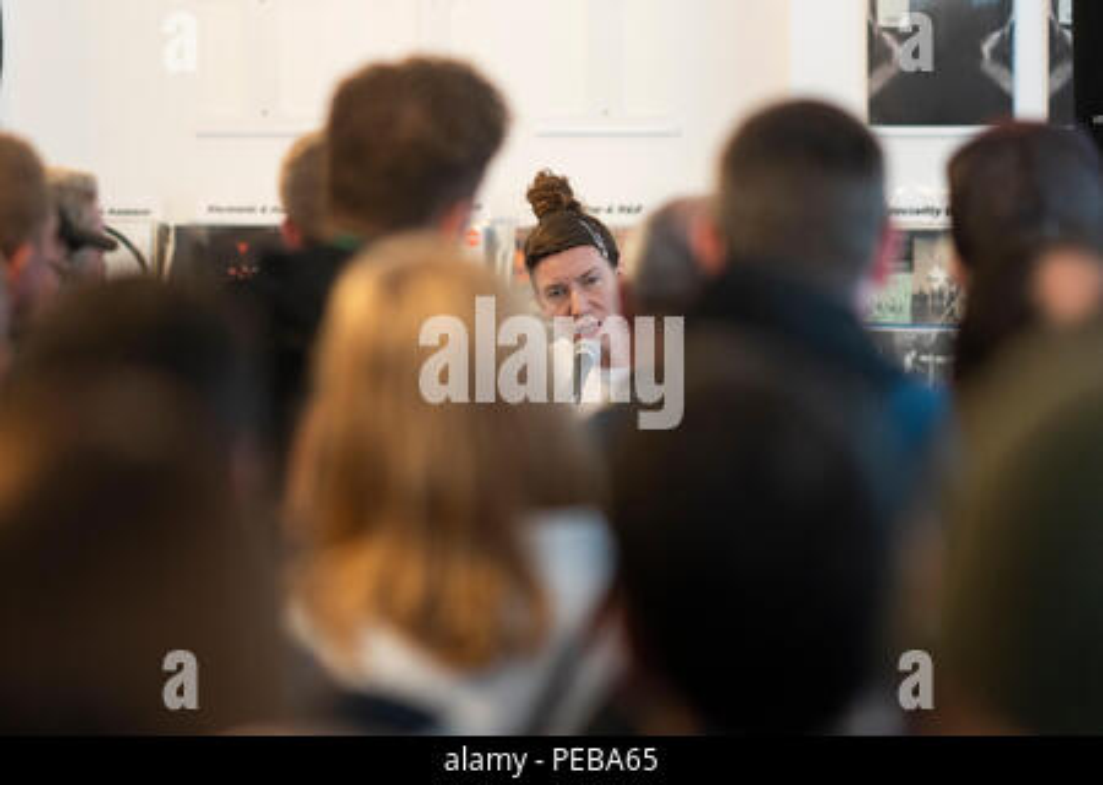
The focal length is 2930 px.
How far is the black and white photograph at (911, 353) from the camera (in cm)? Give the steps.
Opposite edges: (873, 332), (954, 332)
Actual size ≈ 22.8 cm
Size in pixels = 954 − 873 = 81 px
Depth = focal length × actual size / size in pixels = 2930 × 22.8 / 81 = 824.7 cm
